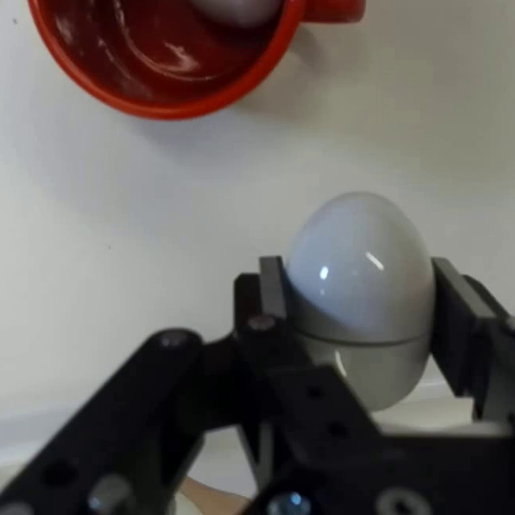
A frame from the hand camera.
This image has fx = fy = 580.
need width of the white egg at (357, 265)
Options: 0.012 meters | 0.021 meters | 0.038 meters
0.038 meters
